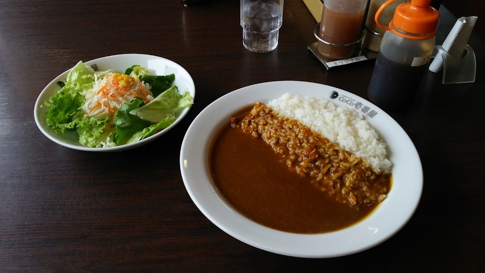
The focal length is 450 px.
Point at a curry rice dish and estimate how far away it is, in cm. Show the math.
Pixel: (300, 165)
Endpoints: (211, 152), (390, 178)
Size in the image = √((390 − 211)² + (178 − 152)²) = 181 px
Physical size ≈ 20.9 cm
Distance from the camera = focal length × physical size / size in the image = 450 × 20.9 / 181 = 52.0 cm
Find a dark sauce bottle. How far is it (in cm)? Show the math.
Pixel: (394, 84)
Endpoints: (371, 101), (425, 65)
Size in the image = √((425 − 371)² + (101 − 65)²) = 65 px
Physical size ≈ 8.5 cm
Distance from the camera = focal length × physical size / size in the image = 450 × 8.5 / 65 = 58.8 cm
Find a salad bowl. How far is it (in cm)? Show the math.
Pixel: (116, 67)
Endpoints: (35, 122), (187, 71)
Size in the image = √((187 − 35)² + (122 − 71)²) = 160 px
Physical size ≈ 22.1 cm
Distance from the camera = focal length × physical size / size in the image = 450 × 22.1 / 160 = 62.2 cm
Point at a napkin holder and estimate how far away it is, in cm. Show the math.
Pixel: (457, 66)
Endpoints: (433, 52), (474, 76)
Size in the image = √((474 − 433)² + (76 − 52)²) = 48 px
Physical size ≈ 7.0 cm
Distance from the camera = focal length × physical size / size in the image = 450 × 7.0 / 48 = 65.6 cm
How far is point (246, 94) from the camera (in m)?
0.592
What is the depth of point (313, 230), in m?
0.459
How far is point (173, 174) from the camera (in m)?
0.533
